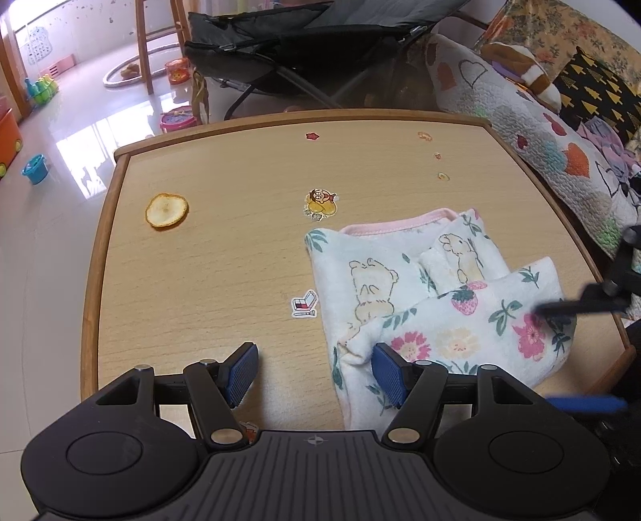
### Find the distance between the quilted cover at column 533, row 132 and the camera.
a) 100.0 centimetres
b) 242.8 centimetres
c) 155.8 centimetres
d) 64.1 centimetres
d)

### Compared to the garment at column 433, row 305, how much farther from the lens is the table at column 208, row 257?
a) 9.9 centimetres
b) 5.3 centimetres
b)

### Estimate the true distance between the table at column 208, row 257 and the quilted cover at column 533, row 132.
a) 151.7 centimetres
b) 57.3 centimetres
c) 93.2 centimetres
c)

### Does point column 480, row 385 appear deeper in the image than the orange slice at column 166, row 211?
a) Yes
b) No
b)

